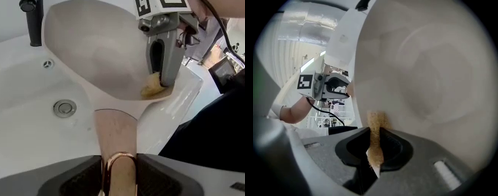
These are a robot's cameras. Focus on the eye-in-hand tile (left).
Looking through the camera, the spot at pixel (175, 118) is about 0.179 meters away.
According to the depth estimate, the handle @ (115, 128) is 0.115 meters from the camera.
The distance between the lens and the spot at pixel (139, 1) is 0.169 meters.
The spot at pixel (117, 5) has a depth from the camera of 0.361 meters.
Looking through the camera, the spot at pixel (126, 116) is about 0.119 meters away.
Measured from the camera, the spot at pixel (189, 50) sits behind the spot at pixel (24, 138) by 0.503 meters.
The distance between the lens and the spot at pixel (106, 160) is 0.093 meters.
